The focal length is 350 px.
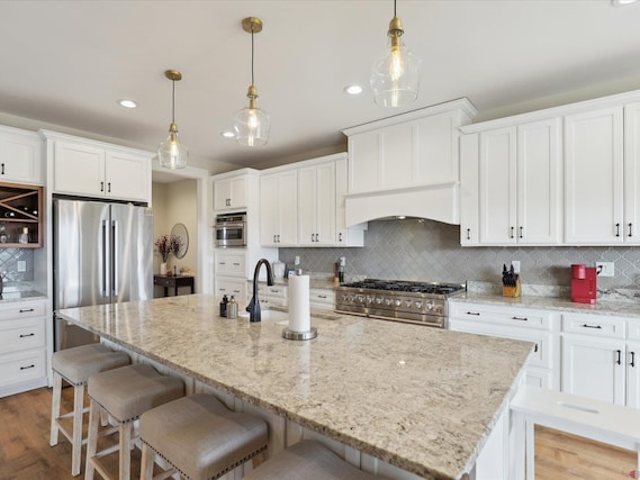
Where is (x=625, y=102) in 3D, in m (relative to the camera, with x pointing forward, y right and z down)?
(2.56, 2.20, -0.99)

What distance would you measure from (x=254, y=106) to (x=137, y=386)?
5.09 ft

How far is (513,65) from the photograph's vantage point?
256 cm

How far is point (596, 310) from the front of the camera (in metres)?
2.45

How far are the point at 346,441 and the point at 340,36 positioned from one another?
2.22 meters

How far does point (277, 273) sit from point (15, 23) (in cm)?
352

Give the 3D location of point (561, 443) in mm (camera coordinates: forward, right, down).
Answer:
(2401, 1635, 1378)

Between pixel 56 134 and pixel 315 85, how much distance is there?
8.43 ft

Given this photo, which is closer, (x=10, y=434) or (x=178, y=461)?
(x=178, y=461)

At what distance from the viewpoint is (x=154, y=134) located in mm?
4052

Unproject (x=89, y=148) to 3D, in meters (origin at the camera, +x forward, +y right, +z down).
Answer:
(3.64, -2.41, -0.95)

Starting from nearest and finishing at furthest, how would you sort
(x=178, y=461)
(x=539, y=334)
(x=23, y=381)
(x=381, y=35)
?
(x=178, y=461)
(x=381, y=35)
(x=539, y=334)
(x=23, y=381)

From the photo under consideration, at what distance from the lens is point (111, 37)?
2.18 meters

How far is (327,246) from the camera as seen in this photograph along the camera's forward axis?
4.35m

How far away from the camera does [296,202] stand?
449 cm

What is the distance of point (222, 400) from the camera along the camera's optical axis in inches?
63.0

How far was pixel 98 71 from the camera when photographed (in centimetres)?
258

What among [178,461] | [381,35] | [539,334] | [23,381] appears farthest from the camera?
[23,381]

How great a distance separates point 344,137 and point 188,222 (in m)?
3.56

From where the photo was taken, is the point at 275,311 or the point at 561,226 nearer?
the point at 275,311

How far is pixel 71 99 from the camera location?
10.0 ft

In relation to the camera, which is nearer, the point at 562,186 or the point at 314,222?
the point at 562,186

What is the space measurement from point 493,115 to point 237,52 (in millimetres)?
2440
